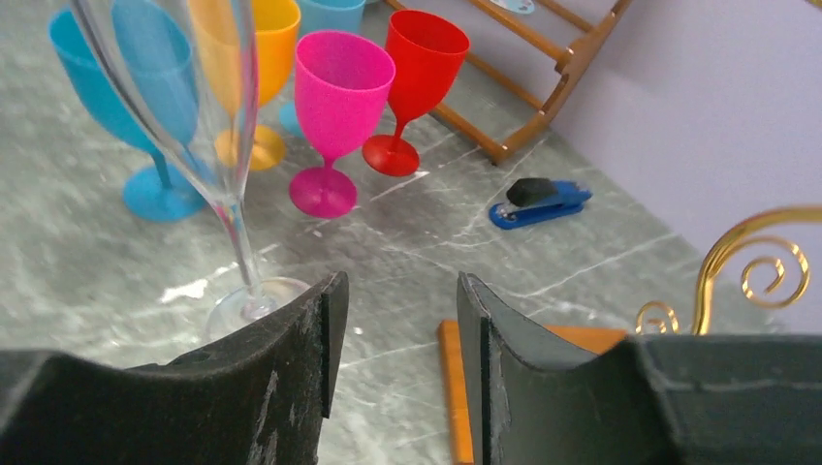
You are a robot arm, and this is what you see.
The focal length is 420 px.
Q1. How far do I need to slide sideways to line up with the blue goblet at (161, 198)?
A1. left 24.1 cm

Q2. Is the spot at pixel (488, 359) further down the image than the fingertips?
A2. yes

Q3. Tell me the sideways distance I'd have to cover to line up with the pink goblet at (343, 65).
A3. left 6.4 cm

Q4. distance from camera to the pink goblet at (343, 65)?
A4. 38.3 cm

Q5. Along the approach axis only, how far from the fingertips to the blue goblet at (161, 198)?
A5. 19.8 cm

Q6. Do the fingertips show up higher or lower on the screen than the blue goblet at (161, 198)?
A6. lower

